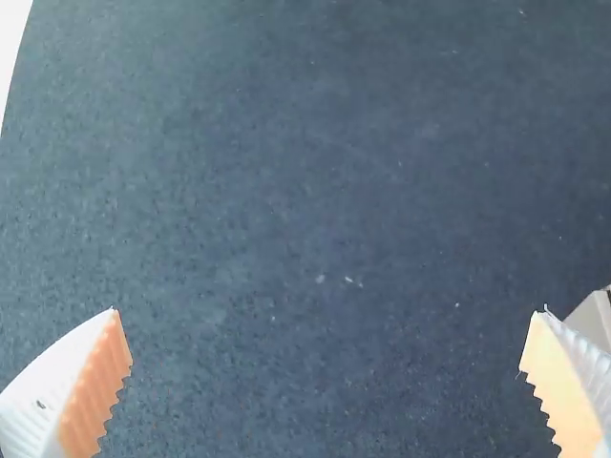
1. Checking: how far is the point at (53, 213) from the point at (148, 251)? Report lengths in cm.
10.8
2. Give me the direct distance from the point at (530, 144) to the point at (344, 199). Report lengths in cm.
12.5
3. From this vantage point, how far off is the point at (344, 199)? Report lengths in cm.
32.1
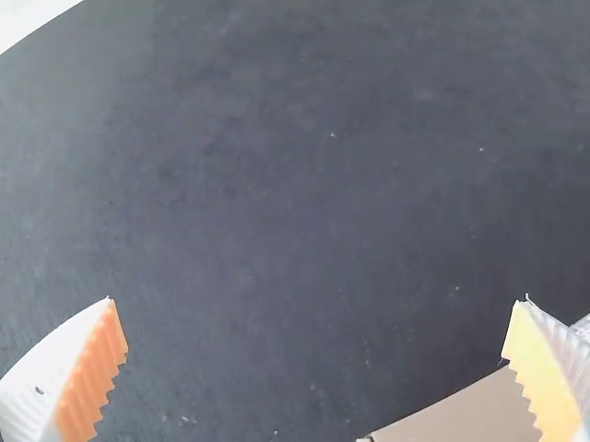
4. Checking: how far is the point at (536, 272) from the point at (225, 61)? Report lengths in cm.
34.6
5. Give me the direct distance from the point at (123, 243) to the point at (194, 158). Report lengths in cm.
9.4
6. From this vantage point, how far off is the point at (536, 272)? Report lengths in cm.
32.8
